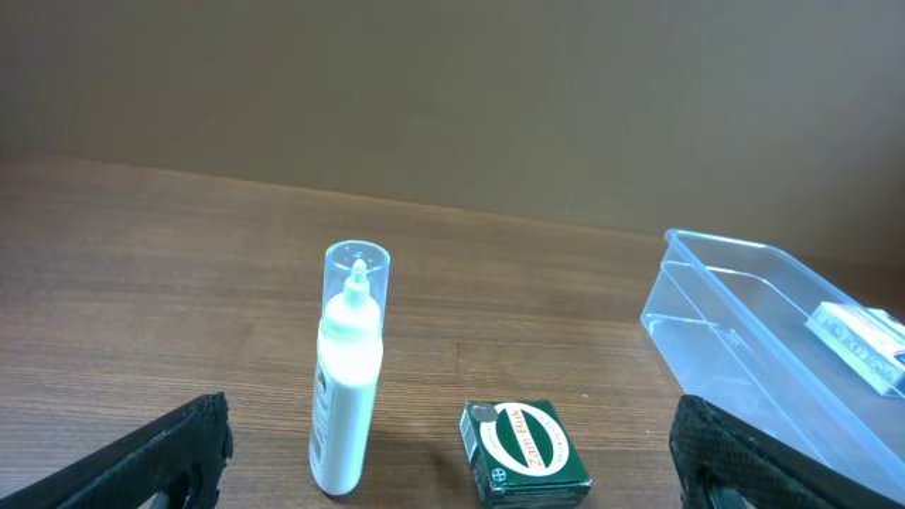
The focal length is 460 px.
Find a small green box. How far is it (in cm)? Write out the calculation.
Location: (529, 472)
Edge pixels: (467, 456), (576, 453)
Span in pixels = sqrt((576 - 467)**2 + (456 - 453)**2) = 109 px
Real span ~ 6.6 cm
Depth = focal length * real span / span in pixels = 460 * 6.6 / 109 = 27.9 cm
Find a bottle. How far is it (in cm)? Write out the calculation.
Location: (357, 270)
Edge pixels: (316, 365), (380, 371)
Span in pixels = sqrt((380 - 316)**2 + (371 - 365)**2) = 64 px
Real span ~ 2.9 cm
Depth = focal length * real span / span in pixels = 460 * 2.9 / 64 = 20.8 cm
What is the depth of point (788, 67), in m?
0.57
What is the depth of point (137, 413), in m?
0.27
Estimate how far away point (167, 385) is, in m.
0.29
